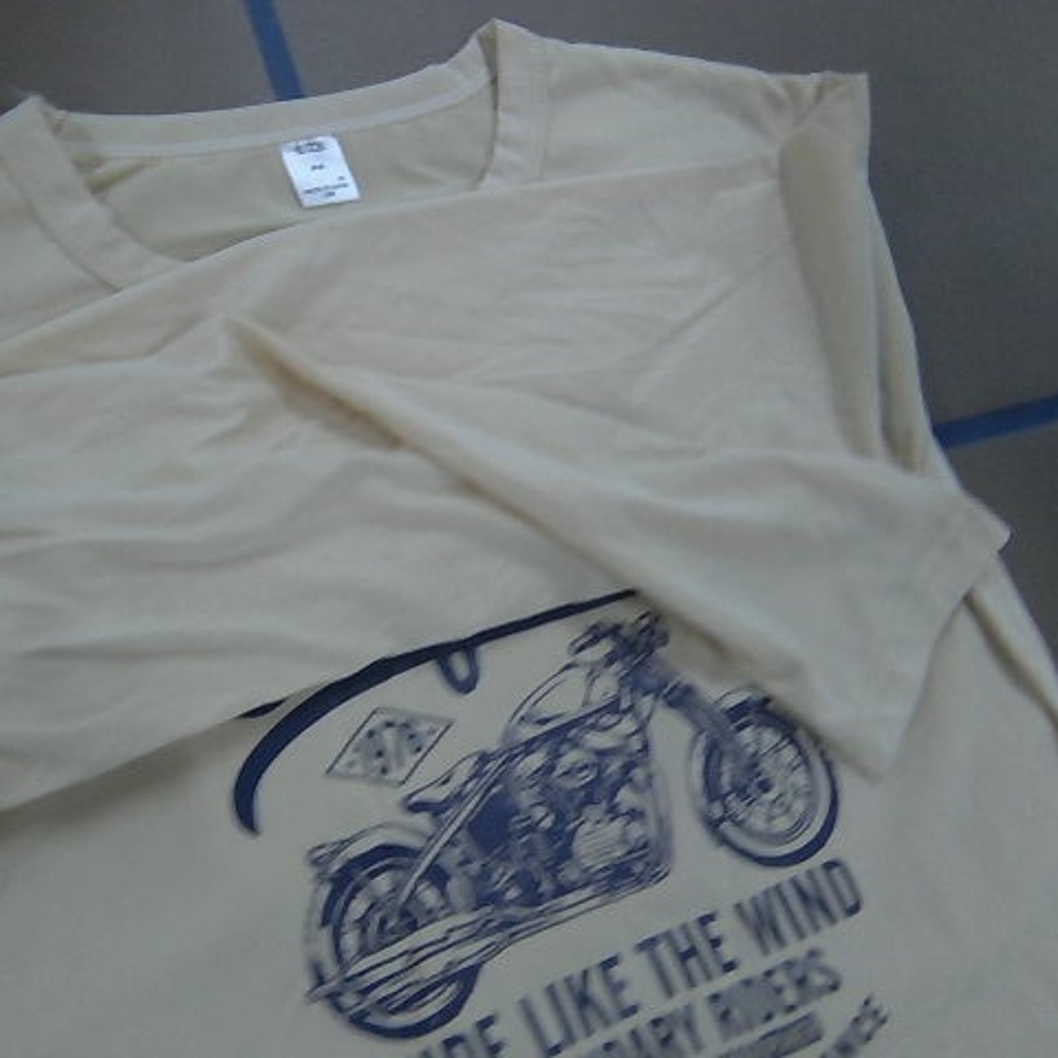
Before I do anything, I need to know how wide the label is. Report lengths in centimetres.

2.0 centimeters.

